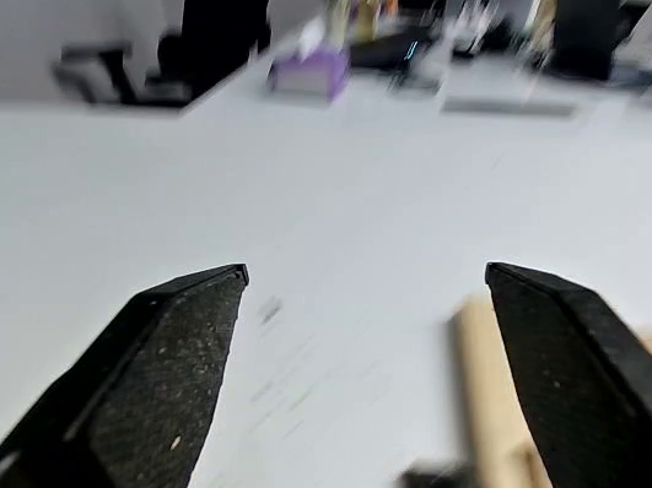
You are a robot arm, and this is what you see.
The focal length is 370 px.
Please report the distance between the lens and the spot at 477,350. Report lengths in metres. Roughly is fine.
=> I'd estimate 0.19 m.
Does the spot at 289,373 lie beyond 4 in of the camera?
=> yep
